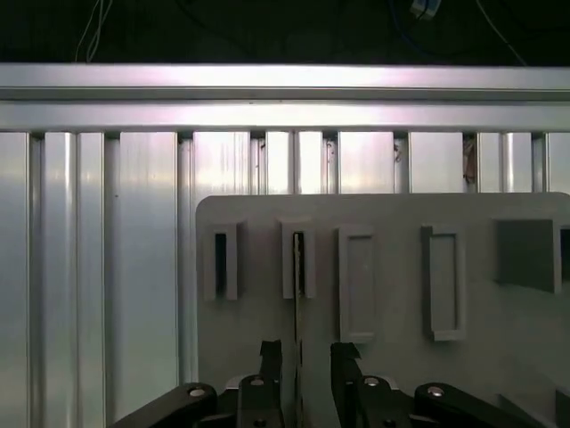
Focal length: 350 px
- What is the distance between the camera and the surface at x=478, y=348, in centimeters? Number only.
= 18.8
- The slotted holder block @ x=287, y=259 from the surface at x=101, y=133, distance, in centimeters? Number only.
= 12.4
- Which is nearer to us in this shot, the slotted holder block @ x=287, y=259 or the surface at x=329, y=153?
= slotted holder block @ x=287, y=259
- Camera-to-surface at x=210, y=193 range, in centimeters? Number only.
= 19.2
